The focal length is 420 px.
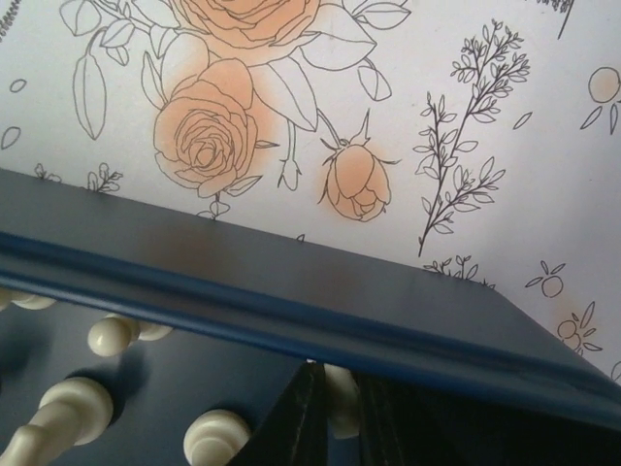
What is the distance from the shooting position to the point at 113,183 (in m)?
0.111

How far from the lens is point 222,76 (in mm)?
105

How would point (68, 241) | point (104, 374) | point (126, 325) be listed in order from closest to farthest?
1. point (68, 241)
2. point (126, 325)
3. point (104, 374)

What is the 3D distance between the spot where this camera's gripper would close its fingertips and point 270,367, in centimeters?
2.7

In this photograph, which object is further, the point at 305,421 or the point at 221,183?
the point at 221,183

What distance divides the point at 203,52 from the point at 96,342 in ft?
0.234

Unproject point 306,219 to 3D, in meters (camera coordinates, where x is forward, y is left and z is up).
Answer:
(0.108, 0.001, 0.003)

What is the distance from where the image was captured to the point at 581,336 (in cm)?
10.6

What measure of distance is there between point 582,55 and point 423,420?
94mm

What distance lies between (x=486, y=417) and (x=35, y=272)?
0.108 meters

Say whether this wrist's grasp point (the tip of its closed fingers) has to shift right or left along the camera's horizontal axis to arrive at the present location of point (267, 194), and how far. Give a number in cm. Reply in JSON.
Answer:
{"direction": "left", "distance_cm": 2.0}

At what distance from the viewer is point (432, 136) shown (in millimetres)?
102

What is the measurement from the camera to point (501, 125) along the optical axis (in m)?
0.100

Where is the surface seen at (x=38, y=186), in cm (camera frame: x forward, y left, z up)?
(9.9, 6.2, 1.0)

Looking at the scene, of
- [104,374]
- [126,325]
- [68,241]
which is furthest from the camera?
[104,374]

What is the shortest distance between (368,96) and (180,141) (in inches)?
1.91

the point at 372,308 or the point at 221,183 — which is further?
the point at 221,183

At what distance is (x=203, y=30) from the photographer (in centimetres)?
10.4

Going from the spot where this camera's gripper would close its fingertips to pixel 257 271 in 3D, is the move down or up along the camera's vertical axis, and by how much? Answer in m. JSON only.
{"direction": "up", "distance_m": 0.028}

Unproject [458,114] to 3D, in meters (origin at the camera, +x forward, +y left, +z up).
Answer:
(0.101, -0.037, 0.030)

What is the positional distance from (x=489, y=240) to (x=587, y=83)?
45 mm

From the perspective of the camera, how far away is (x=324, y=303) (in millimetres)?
60

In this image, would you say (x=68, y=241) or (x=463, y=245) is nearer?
(x=68, y=241)

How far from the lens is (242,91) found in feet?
0.345

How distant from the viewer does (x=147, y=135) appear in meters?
0.109

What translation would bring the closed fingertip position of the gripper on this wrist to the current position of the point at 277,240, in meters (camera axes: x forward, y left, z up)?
(0.006, 0.017, 0.033)
